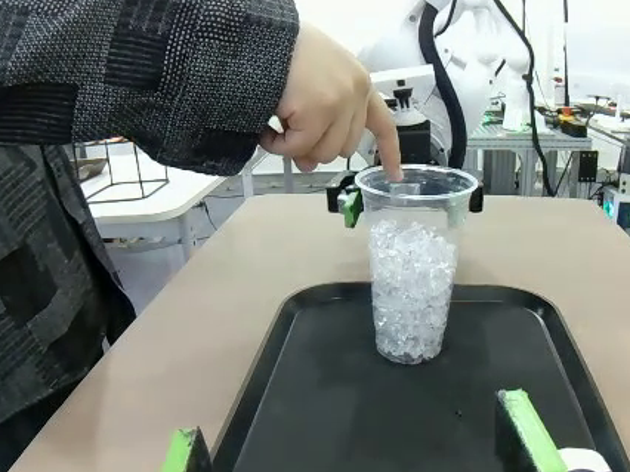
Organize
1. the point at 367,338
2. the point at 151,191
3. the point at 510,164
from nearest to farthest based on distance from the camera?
the point at 367,338 < the point at 151,191 < the point at 510,164

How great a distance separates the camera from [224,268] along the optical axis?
627 millimetres

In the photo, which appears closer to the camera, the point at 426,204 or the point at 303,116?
the point at 303,116

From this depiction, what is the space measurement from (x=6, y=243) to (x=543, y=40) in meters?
3.593

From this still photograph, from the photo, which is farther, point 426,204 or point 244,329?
point 244,329

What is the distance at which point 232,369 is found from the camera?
0.428 m

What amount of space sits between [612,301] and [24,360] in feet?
1.912

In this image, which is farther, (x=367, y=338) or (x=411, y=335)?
(x=367, y=338)

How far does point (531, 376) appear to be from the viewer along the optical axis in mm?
394

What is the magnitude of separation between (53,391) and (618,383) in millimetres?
510

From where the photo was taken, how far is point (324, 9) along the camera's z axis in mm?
3563

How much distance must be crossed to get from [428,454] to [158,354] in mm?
252

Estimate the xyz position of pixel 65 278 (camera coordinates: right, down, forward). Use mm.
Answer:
(-243, 38, 482)

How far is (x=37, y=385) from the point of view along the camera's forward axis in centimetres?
43.3

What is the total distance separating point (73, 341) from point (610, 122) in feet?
8.158

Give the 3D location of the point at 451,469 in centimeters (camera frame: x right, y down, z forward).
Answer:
(8.6, 14.8, 30.9)

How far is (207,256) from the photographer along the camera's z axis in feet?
2.177

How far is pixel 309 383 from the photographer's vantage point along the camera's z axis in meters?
0.404

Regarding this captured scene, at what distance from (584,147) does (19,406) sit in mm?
2308

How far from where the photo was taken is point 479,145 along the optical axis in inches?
89.86

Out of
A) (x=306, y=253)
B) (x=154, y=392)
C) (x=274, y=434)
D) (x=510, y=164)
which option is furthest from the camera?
(x=510, y=164)

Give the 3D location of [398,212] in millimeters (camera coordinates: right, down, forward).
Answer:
(59, -17, 374)

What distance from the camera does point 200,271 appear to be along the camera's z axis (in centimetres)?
61.9
